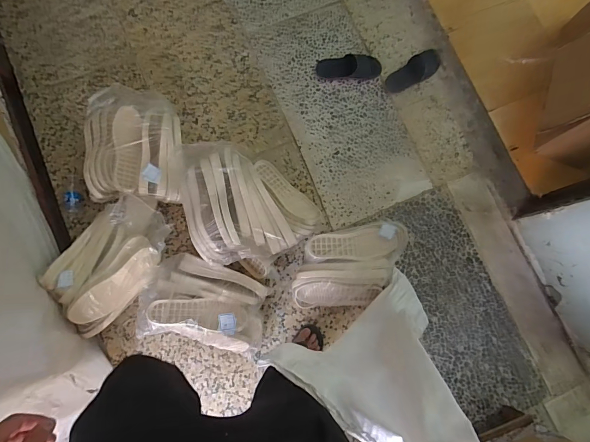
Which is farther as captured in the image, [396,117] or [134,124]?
[396,117]

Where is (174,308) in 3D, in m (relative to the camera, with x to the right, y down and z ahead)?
(-0.367, 0.268, 1.089)

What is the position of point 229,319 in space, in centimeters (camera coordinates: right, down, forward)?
(-19.8, 30.1, 108.3)

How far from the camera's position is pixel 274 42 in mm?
1341

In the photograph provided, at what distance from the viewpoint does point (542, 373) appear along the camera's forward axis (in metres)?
1.21

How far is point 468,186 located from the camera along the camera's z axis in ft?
4.18

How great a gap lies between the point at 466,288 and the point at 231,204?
86.0cm

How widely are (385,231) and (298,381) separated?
1.936 feet

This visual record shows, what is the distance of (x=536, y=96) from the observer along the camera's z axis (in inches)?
48.21

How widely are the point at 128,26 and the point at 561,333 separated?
1.94 metres

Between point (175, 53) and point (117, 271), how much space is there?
82.7cm

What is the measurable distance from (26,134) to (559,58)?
1.82 metres

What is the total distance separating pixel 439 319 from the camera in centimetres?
121.0

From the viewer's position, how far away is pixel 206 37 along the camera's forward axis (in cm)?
134.4

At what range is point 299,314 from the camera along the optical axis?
3.932ft

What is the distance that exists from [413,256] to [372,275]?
0.21 meters

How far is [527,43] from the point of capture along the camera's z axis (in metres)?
1.25

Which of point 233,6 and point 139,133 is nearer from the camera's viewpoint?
point 139,133

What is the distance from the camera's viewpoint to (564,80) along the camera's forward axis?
1.12m

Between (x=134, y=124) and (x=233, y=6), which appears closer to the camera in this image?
(x=134, y=124)

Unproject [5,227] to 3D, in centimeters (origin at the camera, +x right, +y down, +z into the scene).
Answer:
(-70.9, 1.7, 88.2)
